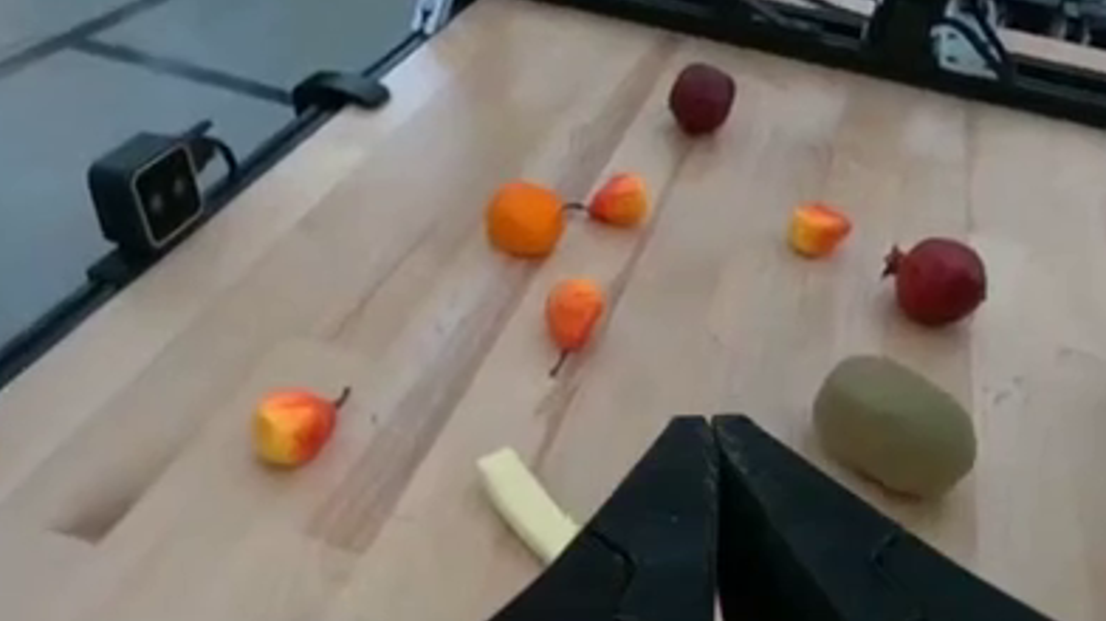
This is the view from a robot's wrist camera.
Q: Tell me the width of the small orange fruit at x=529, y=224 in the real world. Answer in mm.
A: approx. 42mm
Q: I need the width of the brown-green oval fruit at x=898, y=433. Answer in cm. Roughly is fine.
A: approx. 5cm
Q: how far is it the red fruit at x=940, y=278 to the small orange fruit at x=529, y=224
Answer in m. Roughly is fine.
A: approx. 0.22m
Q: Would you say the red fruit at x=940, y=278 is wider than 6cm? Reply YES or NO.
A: NO
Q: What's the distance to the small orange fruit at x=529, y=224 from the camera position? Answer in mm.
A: approx. 501mm
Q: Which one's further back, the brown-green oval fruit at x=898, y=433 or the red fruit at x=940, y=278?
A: the red fruit
